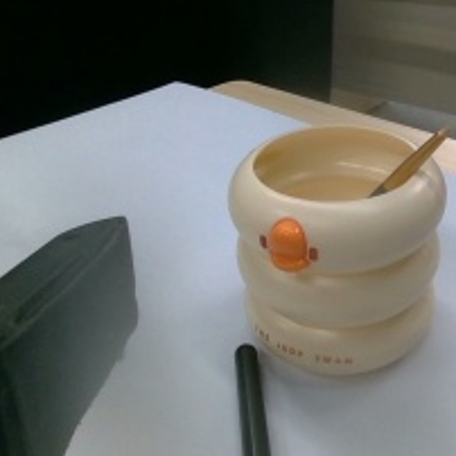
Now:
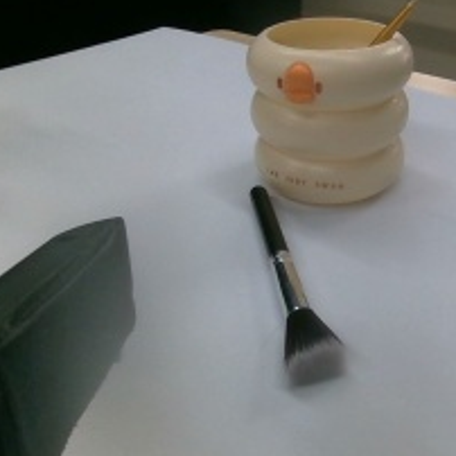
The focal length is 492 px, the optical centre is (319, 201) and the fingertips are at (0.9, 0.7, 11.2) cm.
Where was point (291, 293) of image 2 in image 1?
out of view
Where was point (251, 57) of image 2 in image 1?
[234, 194]
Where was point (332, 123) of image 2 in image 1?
[335, 287]
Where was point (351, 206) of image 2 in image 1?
[361, 377]
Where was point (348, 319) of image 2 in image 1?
out of view
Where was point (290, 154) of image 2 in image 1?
[284, 314]
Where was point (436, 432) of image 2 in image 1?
out of view
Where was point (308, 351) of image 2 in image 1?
out of view
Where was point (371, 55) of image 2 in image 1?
[387, 200]
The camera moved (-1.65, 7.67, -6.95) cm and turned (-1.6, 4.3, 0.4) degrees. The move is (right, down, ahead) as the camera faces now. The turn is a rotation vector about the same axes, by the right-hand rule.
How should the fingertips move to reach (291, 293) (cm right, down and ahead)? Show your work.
In image 1: out of view, so can't triangulate
Depth ≈ 23.5 cm
Right of the camera = (x - centre x) · depth / focal length = (291 - 319) · 23.5 / 492 = -1.3 cm
Down from the camera = (y - centre y) · depth / focal length = (293 - 201) · 23.5 / 492 = 4.4 cm
From the fingertips = (right, down, depth) - fingertips = (-1.3, 4.4, 23.5) - (0.9, 0.7, 11.2) = (-2.2, 3.7, 12.3) cm
Is that point where the fingertips would close? no
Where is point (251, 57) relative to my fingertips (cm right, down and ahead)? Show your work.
In image 1: (234, 194)
Lens distortion: small
With the camera's turn undone = (234, 194) rotated by (1.6, -4.3, -0.4) degrees = (195, 181)
Parallax in y = 181 - 57 = 124 px
Pixels from centre = 181 - 201 = -20 px
Depth = (focal length · move down - pixels from centre · move ahead) / parallax = (492 · 7.67 - (-20) · (-6.95)) / 124 = (3773.64 - 139) / 124 = 3634.64 / 124 = 29.3 cm
Right of the camera = (x - centre x) · depth / focal length = (251 - 319) · 29.3 / 492 = -4.0 cm
Down from the camera = (y - centre y) · depth / focal length = (57 - 201) · 29.3 / 492 = -8.6 cm
From the fingertips = (right, down, depth) - fingertips = (-4.0, -8.6, 29.3) - (0.9, 0.7, 11.2) = (-4.9, -9.3, 18.1) cm
Is that point where the fingertips would close? no
